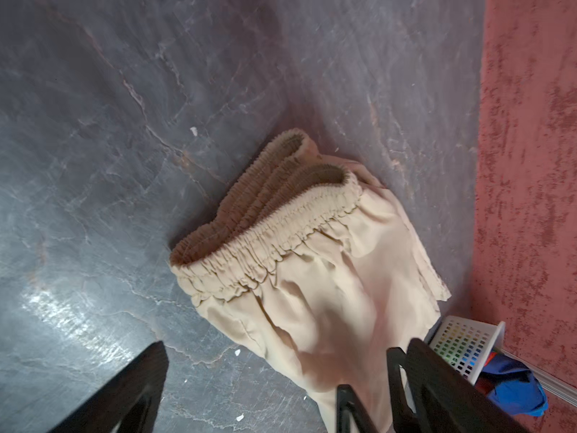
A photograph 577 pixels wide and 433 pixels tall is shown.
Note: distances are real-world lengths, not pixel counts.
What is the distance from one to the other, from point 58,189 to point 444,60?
44.5 cm

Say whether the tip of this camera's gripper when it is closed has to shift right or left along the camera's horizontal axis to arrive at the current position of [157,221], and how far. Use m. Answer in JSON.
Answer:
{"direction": "left", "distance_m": 0.086}

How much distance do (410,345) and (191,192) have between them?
0.501 ft

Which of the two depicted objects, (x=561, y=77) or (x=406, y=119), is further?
(x=561, y=77)

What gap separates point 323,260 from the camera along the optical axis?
0.649 feet

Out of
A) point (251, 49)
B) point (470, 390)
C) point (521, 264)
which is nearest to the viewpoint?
point (470, 390)

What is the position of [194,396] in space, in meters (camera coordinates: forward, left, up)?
(0.215, 0.083, -0.149)

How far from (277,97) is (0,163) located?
0.167 m

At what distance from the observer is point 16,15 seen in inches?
4.22

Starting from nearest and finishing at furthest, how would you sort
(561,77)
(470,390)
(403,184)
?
(470,390) < (403,184) < (561,77)

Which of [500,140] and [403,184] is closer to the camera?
[403,184]

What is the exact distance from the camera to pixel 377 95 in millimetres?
270

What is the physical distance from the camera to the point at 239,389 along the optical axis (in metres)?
0.247

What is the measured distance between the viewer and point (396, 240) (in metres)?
0.242

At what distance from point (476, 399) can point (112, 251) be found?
0.603 feet

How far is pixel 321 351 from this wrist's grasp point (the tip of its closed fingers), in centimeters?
15.5

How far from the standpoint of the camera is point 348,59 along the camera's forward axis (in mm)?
233

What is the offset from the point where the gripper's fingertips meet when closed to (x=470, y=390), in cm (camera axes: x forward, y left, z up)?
(-2.6, -5.2, 0.5)

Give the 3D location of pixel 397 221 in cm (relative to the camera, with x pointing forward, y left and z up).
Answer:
(23.0, -10.3, -0.5)

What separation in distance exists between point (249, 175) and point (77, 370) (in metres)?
0.165

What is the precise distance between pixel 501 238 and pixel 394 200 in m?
0.559

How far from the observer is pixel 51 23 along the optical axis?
0.374 ft

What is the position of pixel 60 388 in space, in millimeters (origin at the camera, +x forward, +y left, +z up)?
(151, 144, -101)

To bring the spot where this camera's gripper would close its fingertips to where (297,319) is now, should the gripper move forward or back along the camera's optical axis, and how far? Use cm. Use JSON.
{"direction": "forward", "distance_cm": 10.6}

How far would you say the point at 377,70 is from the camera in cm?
26.0

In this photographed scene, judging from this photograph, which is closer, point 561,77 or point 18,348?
point 18,348

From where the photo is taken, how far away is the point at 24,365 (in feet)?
0.453
